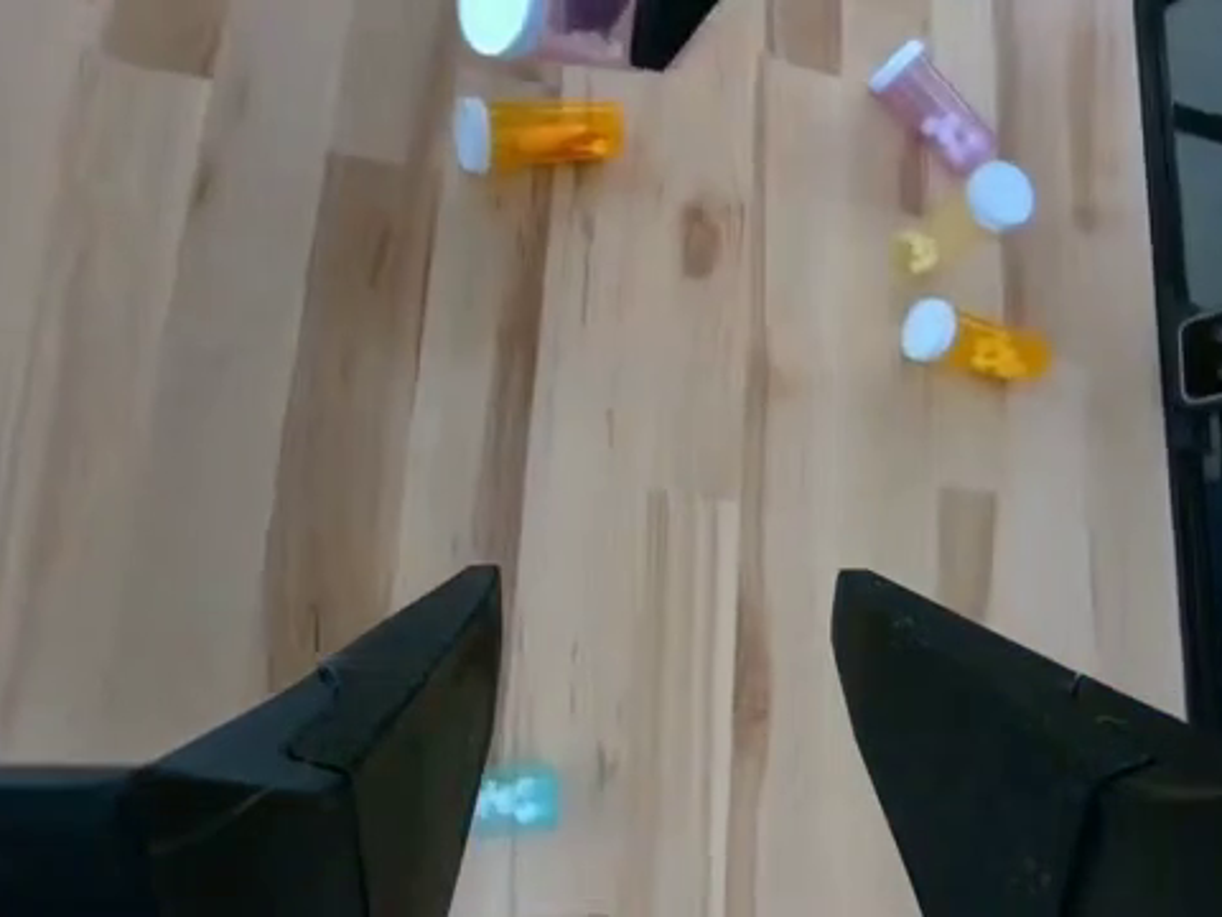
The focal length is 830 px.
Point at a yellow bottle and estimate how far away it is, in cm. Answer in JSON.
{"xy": [520, 131], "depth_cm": 31.7}
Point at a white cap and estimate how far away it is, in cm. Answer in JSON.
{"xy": [996, 187], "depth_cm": 32.6}
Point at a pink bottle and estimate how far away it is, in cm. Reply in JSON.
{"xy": [912, 87], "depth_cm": 38.3}
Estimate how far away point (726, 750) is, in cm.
32.6
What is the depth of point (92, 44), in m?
0.296
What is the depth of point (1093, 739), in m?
0.064
